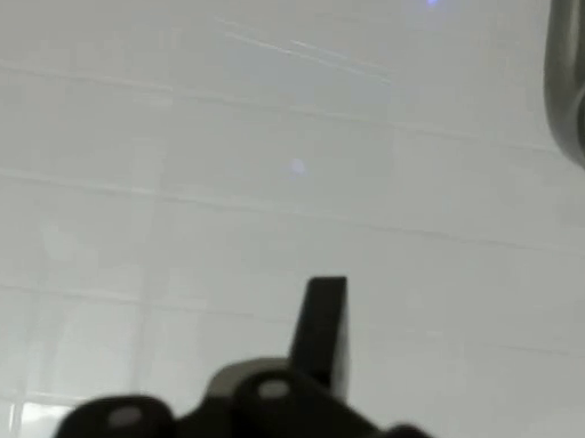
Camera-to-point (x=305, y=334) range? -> 5.3 in
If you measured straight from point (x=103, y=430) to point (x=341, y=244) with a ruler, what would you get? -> 25.5 in
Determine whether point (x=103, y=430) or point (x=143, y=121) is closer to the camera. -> point (x=103, y=430)
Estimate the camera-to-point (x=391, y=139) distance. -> 29.7 in
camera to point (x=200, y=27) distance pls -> 30.4 in
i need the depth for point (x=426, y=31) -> 29.6 in
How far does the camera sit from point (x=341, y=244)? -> 29.6 in
